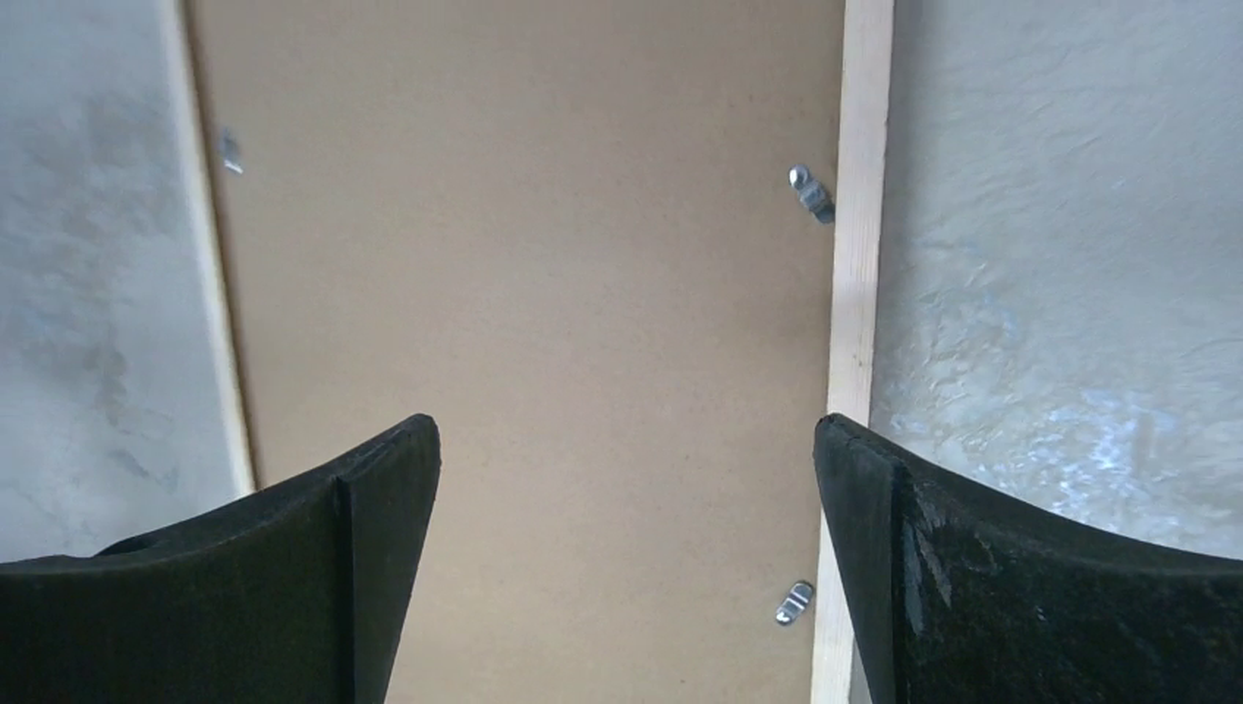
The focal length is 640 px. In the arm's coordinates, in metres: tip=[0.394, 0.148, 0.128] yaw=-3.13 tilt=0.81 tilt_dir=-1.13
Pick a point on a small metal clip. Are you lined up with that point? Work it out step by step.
Small metal clip: at (801, 594)
Where the gripper would land if lowered straight down: (743, 355)
Gap right in the picture ≈ 0.027 m
Gap up in the picture ≈ -0.100 m
Picture right, in the arm's axes = (cos(yaw), sin(yaw)) = (cos(-3.13), sin(-3.13)) = (-1.000, -0.012)
Picture up, in the arm's axes = (-sin(yaw), cos(yaw)) = (0.012, -1.000)
Move = gap right × picture right + gap up × picture up = 0.027 × (-1.000, -0.012) + (-0.100) × (0.012, -1.000) = (-0.028, 0.100) m
Goal = tip + move = (0.394, 0.148) + (-0.028, 0.100) = (0.366, 0.248) m
Length of the move = √((-0.028)² + 0.100²) = 0.104 m
Lined up (within 0.02 m)? 0.104 ≥ 0.02, so no
